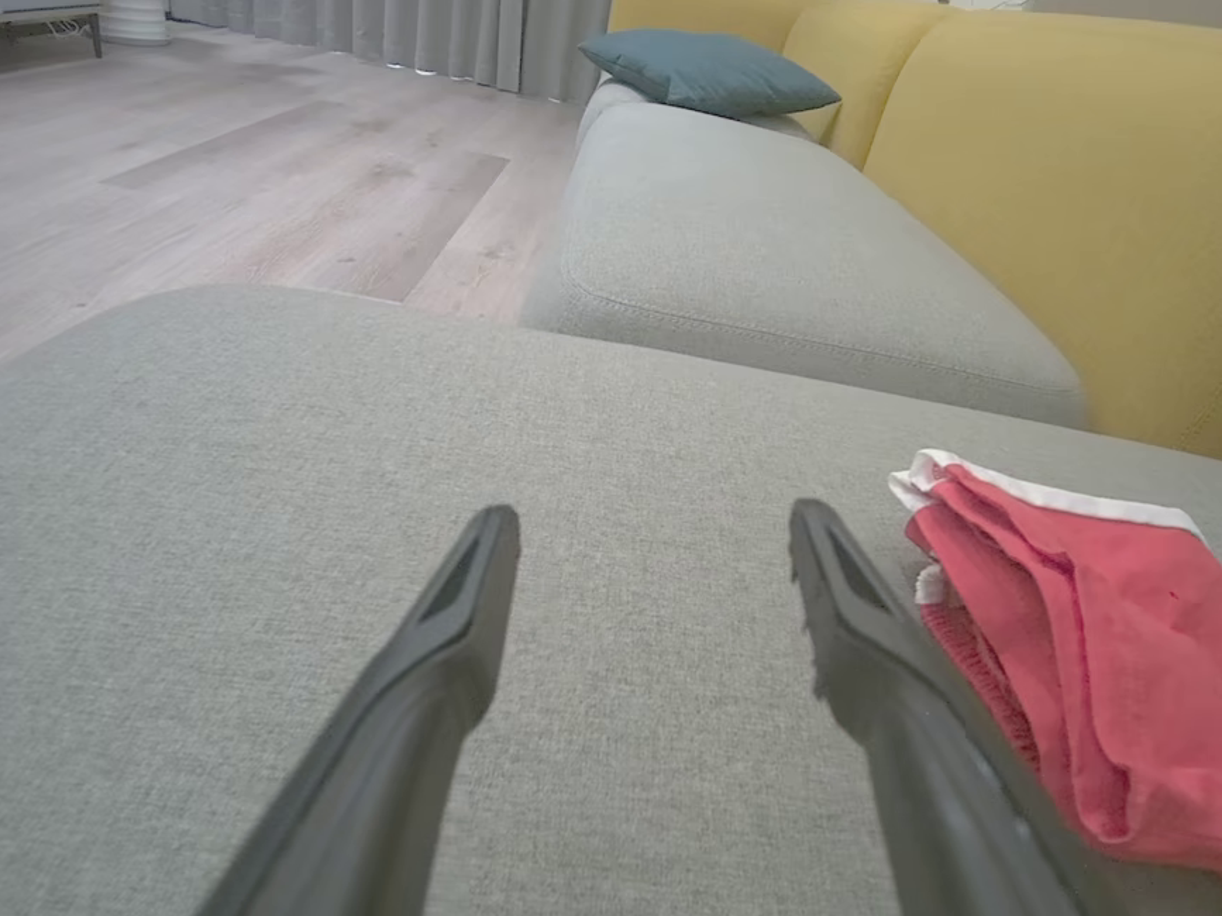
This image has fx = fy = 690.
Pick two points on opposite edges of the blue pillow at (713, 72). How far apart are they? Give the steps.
Real span ≈ 65.9 cm
Edges: (581, 44), (839, 100)
Span in pixels = √((839 - 581)² + (100 - 44)²) = 264 px
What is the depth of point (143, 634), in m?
0.202
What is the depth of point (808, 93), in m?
1.624
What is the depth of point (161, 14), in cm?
255.8
